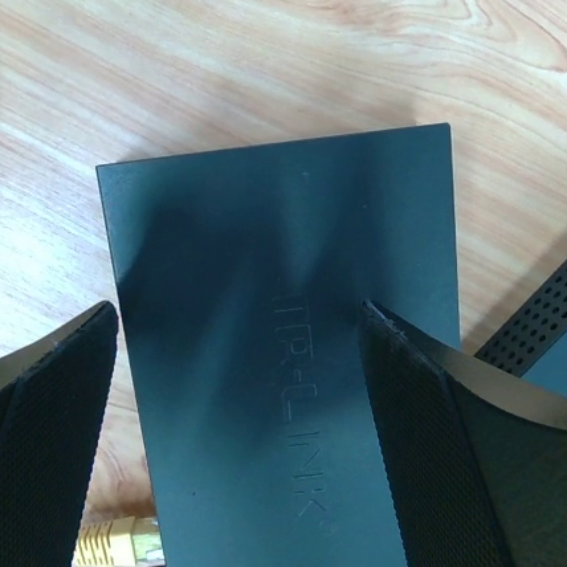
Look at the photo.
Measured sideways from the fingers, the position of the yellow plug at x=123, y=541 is 39 millimeters left.
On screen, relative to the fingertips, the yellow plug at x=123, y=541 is lower.
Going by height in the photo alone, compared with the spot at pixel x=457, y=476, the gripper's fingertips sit higher.
